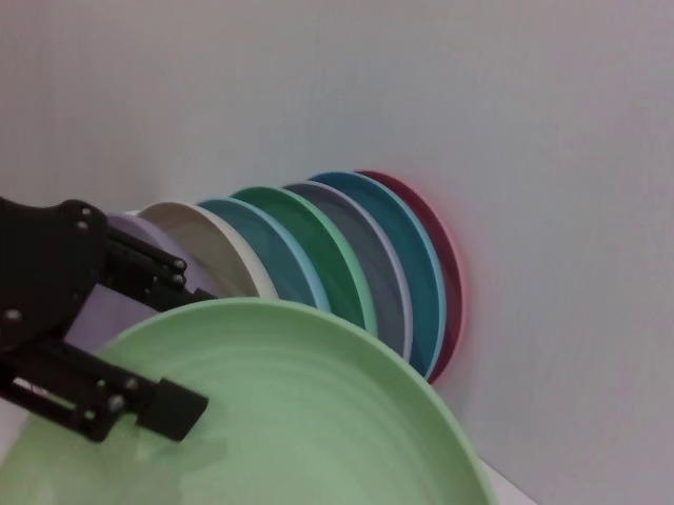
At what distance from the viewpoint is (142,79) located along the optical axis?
728 mm

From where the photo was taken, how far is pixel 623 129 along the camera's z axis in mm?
375

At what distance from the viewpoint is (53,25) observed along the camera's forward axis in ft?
2.777

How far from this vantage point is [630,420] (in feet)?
1.340

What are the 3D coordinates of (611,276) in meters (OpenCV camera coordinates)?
(0.166, 0.014, 0.399)

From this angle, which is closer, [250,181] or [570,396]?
[570,396]

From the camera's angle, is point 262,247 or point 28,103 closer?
point 262,247

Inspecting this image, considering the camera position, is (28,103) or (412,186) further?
(28,103)

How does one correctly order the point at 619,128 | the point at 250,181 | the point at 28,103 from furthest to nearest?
the point at 28,103, the point at 250,181, the point at 619,128

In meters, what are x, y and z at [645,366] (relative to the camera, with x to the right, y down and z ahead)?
(0.184, 0.069, 0.395)

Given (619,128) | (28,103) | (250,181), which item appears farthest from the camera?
(28,103)

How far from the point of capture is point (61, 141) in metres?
0.909

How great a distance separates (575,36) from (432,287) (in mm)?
180

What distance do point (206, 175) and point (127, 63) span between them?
177mm

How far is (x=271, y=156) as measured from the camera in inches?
24.16

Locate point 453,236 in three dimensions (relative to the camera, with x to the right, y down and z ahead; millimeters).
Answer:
(82, -13, 478)

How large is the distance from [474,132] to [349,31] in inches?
5.51

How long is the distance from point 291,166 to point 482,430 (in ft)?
0.941

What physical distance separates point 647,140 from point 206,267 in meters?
0.268

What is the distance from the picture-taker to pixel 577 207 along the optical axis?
40.6 cm

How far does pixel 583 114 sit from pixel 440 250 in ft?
0.438

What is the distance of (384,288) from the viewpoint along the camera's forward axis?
42.3cm

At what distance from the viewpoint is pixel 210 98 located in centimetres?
65.2
